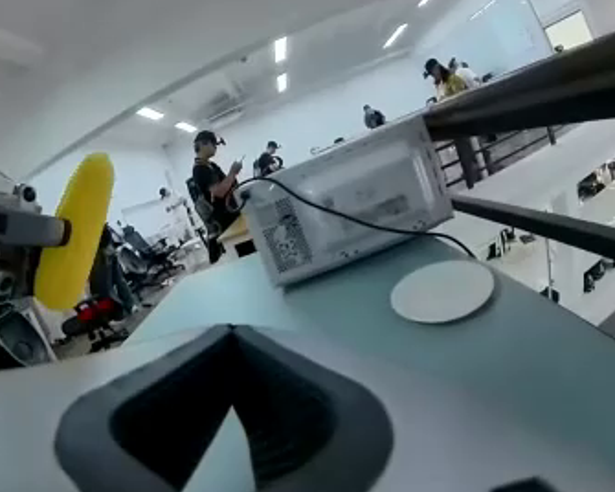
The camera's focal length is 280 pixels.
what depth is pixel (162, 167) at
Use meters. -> About 4.62 meters
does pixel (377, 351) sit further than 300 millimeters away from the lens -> Yes
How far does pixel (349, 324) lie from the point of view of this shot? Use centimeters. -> About 44 centimeters
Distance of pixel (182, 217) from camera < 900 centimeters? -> Yes
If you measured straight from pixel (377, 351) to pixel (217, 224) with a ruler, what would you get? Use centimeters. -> About 220 centimeters
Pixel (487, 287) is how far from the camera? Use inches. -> About 15 inches
